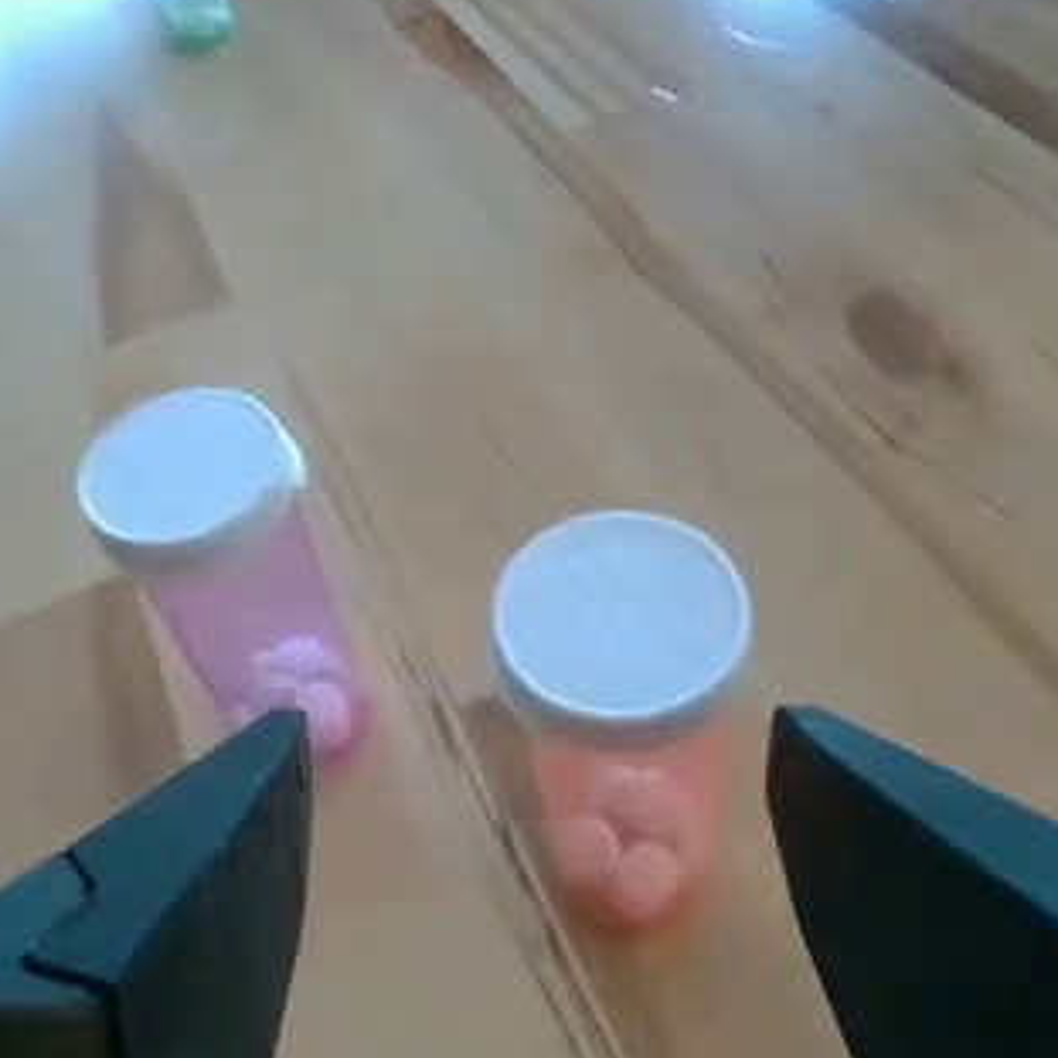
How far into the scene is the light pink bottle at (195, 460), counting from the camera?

13.5cm

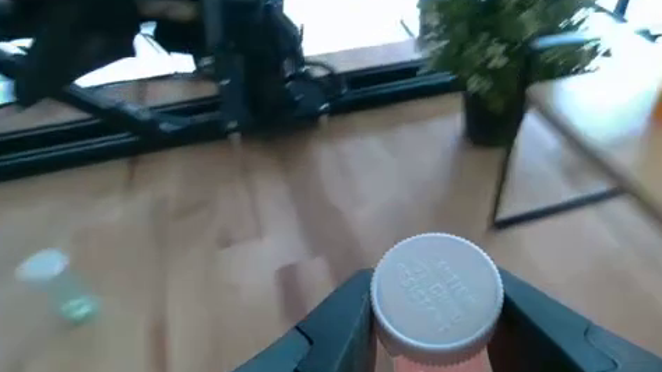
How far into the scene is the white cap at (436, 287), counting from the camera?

9.0cm

